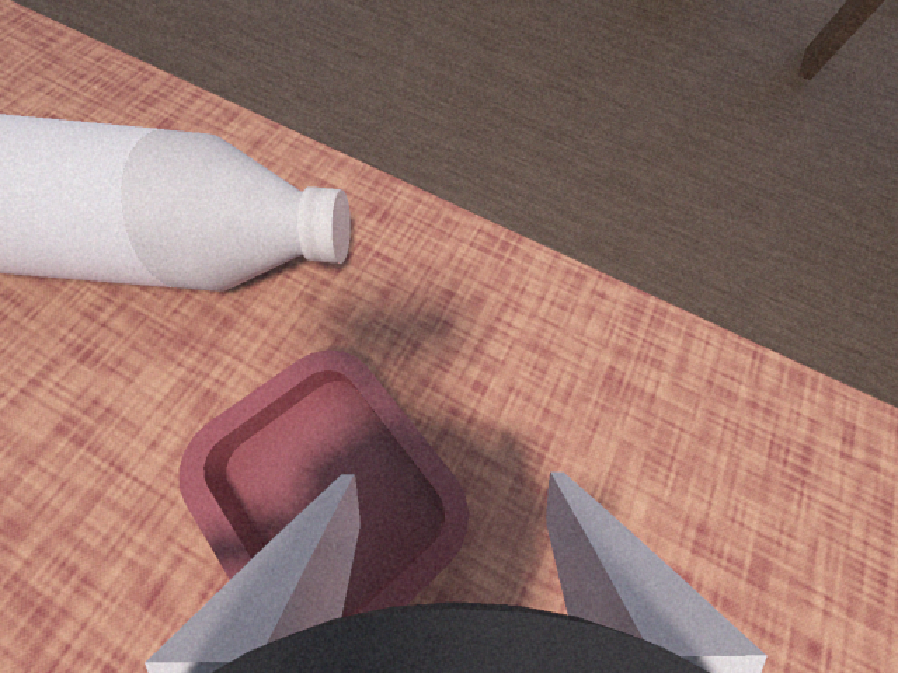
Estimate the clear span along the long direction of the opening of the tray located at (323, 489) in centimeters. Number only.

7

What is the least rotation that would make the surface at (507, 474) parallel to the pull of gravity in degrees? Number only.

90

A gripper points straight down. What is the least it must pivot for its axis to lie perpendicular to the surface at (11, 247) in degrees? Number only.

69

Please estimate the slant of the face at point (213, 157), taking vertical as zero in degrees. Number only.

57

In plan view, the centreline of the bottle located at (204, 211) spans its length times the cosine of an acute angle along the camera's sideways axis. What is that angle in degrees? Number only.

4

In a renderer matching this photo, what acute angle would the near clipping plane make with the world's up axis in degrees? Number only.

69

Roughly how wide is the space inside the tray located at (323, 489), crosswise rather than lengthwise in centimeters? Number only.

6

